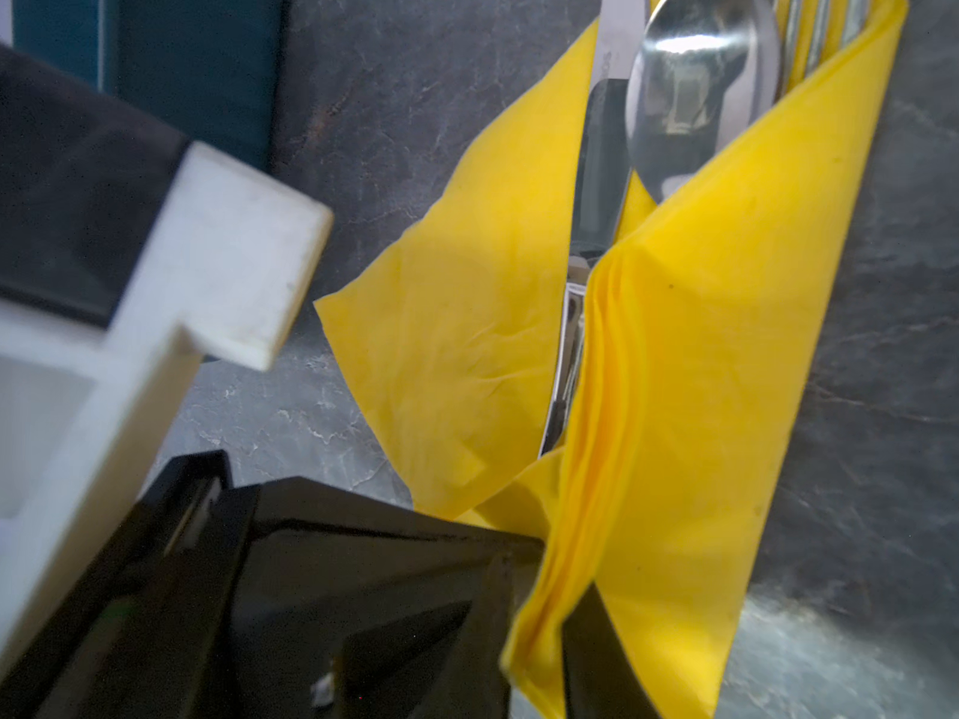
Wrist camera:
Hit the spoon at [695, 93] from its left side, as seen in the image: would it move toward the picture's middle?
no

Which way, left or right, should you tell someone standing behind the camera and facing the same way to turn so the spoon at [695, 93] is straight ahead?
right

